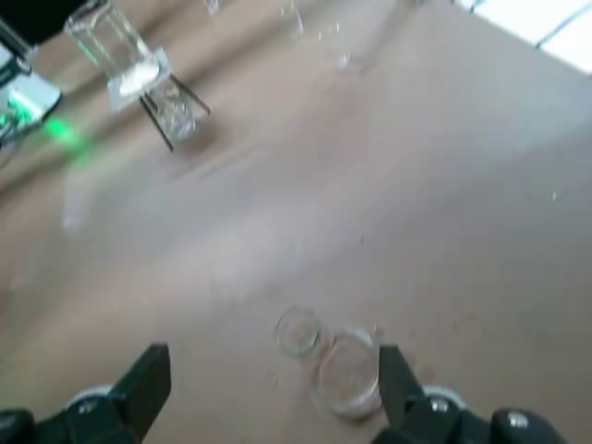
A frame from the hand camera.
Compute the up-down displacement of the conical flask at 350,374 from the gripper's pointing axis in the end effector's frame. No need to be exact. down 0.13 meters
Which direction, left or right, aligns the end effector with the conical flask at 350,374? right
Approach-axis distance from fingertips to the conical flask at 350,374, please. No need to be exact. 0.20 meters
